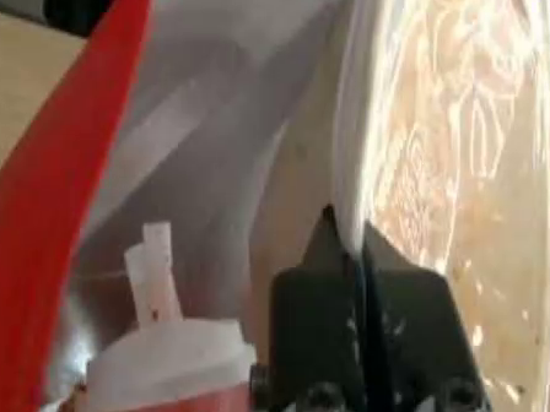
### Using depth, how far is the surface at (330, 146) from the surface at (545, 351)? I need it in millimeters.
111 millimeters

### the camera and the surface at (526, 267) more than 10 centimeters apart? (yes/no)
yes

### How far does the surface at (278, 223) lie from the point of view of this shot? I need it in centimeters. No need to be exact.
17 centimeters

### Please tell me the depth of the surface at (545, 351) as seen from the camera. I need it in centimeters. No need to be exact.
21 centimeters

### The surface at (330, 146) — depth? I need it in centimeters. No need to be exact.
15 centimeters

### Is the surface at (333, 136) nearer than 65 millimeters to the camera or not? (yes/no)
no

